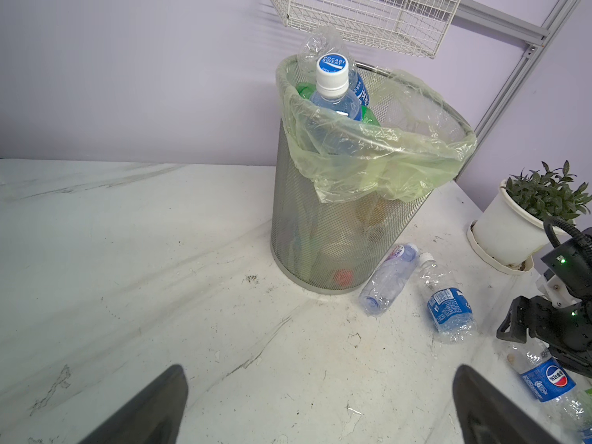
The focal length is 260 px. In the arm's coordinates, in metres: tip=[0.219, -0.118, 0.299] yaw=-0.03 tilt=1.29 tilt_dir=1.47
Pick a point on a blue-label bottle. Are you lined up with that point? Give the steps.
Blue-label bottle: at (451, 311)
Spot straight below the gripper: below the picture
Offset right in the picture ≈ 0.282 m
Offset up in the picture ≈ 0.196 m
Picture right, in the arm's axes = (cos(yaw), sin(yaw)) = (cos(-0.03), sin(-0.03)) = (1.000, -0.030)
Picture up, in the arm's axes = (-sin(yaw), cos(yaw)) = (0.030, 1.000)
Move = offset right × picture right + offset up × picture up = 0.282 × (1.000, -0.030) + 0.196 × (0.030, 1.000) = (0.288, 0.188) m
Goal = tip + move = (0.219, -0.118) + (0.288, 0.188) = (0.507, 0.070) m
Distance to move = √(0.288² + 0.188²) = 0.344 m
Lined up (within 0.02 m)? 0.344 ≥ 0.02, so no
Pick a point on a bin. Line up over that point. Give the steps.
Bin: at (344, 227)
Spot straight below the gripper: below the picture
Offset right in the picture ≈ 0.063 m
Offset up in the picture ≈ 0.218 m
Picture right, in the arm's axes = (cos(yaw), sin(yaw)) = (cos(-0.03), sin(-0.03)) = (1.000, -0.030)
Picture up, in the arm's axes = (-sin(yaw), cos(yaw)) = (0.030, 1.000)
Move = offset right × picture right + offset up × picture up = 0.063 × (1.000, -0.030) + 0.218 × (0.030, 1.000) = (0.070, 0.216) m
Goal = tip + move = (0.219, -0.118) + (0.070, 0.216) = (0.289, 0.098) m
Distance to move = √(0.070² + 0.216²) = 0.227 m
Lined up to begin with (within 0.02 m)? 0.227 ≥ 0.02, so no
